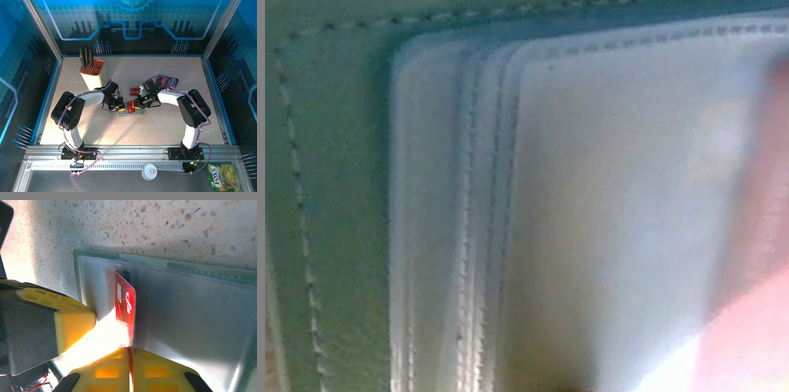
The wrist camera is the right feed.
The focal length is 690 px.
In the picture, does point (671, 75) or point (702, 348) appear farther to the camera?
point (702, 348)

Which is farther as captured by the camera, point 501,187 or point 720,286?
point 720,286

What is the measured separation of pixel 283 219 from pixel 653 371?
55 millimetres

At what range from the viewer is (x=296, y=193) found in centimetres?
6.7

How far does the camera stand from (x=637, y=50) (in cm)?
6.9

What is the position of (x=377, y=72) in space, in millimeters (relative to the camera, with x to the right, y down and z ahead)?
(-14, -11, 65)

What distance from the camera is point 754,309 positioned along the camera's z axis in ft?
0.324

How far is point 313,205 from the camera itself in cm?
6.8

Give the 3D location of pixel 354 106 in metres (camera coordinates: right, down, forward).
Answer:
(-0.016, -0.008, 0.065)

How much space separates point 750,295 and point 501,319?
4.0 cm

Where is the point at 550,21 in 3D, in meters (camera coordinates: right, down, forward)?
(0.002, -0.018, 0.069)

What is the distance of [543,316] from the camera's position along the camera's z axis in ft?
0.265

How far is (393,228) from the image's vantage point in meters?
0.073

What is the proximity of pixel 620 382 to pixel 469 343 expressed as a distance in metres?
0.025

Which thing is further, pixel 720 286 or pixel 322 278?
pixel 720 286

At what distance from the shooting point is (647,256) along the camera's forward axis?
8.5 centimetres

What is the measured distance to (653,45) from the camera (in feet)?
0.229

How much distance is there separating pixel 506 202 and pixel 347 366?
0.027 metres

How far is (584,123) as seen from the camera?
7.0 cm
